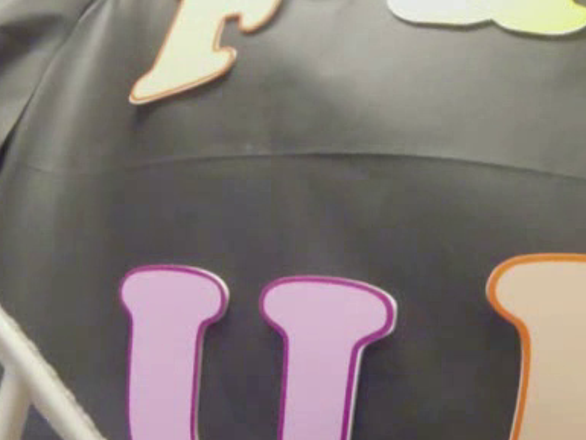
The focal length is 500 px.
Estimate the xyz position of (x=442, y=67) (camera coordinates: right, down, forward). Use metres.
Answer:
(0.146, -0.191, 0.479)

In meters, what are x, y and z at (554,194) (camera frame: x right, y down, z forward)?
(0.212, -0.035, 0.362)

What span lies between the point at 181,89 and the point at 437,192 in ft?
1.25

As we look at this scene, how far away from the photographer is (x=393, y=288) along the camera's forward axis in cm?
38.4

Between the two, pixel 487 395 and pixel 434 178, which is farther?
pixel 434 178

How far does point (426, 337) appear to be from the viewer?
358 millimetres

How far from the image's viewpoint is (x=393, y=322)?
371 millimetres

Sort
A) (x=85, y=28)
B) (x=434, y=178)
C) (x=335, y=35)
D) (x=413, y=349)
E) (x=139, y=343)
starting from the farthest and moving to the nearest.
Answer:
(x=85, y=28) > (x=335, y=35) > (x=139, y=343) > (x=434, y=178) > (x=413, y=349)

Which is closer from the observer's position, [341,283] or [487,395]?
[487,395]

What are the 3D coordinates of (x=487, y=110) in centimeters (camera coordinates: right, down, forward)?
(17.7, -12.8, 43.1)

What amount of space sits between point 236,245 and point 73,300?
24.0 centimetres

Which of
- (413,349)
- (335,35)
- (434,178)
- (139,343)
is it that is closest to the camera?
(413,349)

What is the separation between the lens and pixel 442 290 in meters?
0.37

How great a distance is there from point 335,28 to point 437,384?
0.48 m

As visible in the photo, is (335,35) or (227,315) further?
(335,35)

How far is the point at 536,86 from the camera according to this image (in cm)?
43.0

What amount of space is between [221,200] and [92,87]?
39.6cm

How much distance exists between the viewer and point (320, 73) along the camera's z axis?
20.89 inches

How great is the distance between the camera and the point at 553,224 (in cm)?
35.0

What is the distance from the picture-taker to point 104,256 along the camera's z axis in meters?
0.55

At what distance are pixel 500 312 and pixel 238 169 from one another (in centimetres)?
30.8

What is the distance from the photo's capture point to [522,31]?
0.48 m

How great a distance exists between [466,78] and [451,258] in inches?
8.97
